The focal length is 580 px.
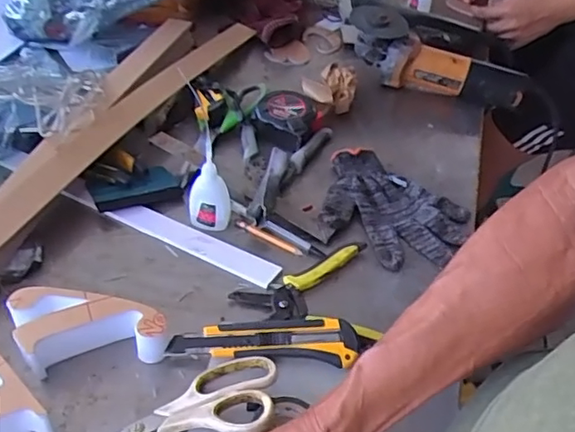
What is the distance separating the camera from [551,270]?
36.1cm

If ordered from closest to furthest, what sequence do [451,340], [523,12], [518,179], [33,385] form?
1. [451,340]
2. [33,385]
3. [523,12]
4. [518,179]

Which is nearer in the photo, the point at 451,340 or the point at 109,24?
the point at 451,340

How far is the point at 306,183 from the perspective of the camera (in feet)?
2.326

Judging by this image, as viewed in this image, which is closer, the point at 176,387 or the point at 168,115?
the point at 176,387

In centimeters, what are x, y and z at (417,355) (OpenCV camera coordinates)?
(8.3, 8.9, 36.7)

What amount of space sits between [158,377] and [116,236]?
0.182m

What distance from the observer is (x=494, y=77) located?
0.853 metres

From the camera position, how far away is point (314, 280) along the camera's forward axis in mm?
583

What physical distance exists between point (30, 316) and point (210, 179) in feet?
0.713

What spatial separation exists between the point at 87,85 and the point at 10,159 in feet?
0.419

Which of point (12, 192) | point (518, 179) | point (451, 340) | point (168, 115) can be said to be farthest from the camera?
point (518, 179)

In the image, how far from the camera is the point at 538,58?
106.6cm

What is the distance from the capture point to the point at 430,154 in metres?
0.780

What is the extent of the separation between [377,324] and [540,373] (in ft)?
0.933

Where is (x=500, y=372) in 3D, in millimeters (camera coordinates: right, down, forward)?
(143, 105, 388)

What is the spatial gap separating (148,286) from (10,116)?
0.292m

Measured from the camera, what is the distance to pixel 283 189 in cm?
69.5

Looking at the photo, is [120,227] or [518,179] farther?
[518,179]

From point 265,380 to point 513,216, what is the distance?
237 mm

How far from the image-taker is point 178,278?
584mm

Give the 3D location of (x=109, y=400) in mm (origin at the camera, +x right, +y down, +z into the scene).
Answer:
(-149, 154, 482)

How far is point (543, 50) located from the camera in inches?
41.57
